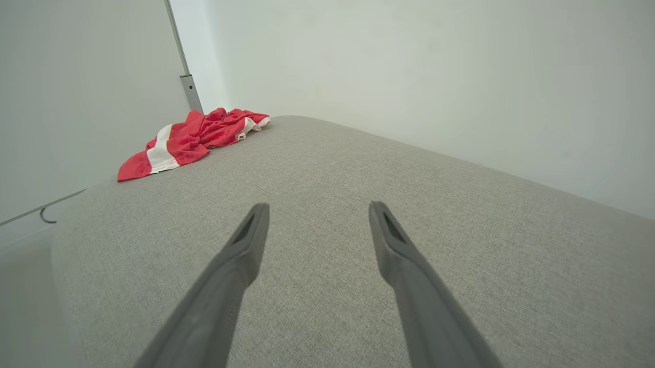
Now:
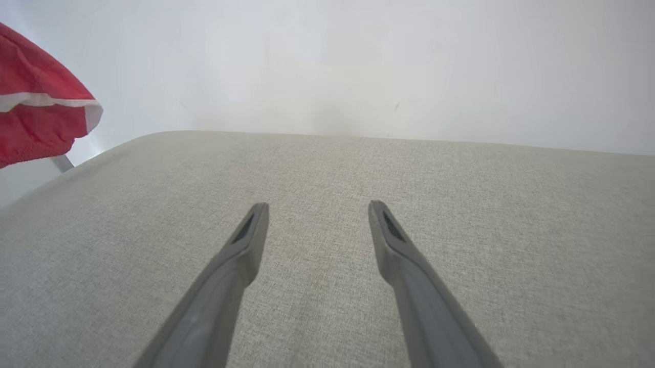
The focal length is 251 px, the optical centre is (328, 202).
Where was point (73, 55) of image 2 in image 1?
[235, 25]
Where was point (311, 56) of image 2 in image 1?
[485, 70]
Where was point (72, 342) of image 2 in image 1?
[255, 335]
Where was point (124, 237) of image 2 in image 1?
[296, 232]
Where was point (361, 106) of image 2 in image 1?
[526, 136]
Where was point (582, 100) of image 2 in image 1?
out of view
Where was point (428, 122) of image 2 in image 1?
[609, 176]
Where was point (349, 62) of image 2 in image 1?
[532, 86]
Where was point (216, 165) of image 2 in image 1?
[376, 174]
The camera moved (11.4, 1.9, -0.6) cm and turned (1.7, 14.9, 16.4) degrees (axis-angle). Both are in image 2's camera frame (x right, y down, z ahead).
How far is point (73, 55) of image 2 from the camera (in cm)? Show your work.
Same point in image 1: (235, 25)
Lens distortion: too large to triangulate
Depth ~ 71.3 cm
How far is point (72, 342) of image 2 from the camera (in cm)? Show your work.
Same point in image 1: (255, 335)
Lens distortion: too large to triangulate
Depth ~ 16.5 cm
